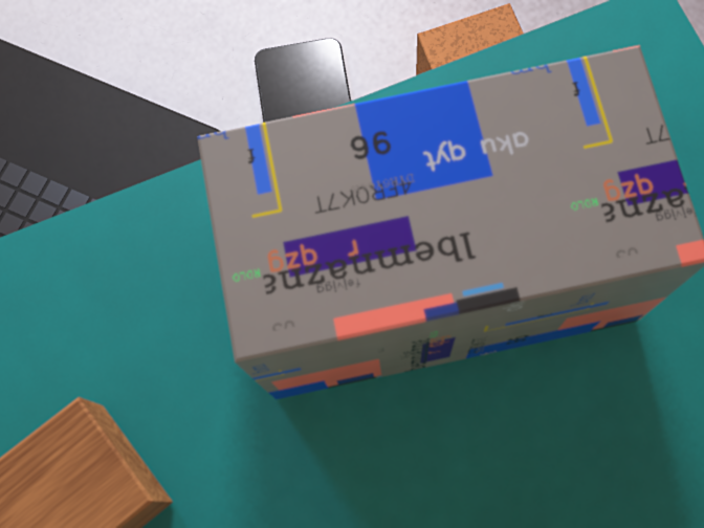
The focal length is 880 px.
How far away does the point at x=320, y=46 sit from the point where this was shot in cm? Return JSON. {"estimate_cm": 72.8}
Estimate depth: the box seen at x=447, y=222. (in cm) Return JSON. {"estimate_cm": 23.2}
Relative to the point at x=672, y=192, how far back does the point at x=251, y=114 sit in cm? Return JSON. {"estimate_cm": 49.3}
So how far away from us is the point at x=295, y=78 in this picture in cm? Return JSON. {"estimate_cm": 72.1}
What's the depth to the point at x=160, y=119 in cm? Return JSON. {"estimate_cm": 71.3}
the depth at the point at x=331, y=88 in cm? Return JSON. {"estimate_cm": 71.7}
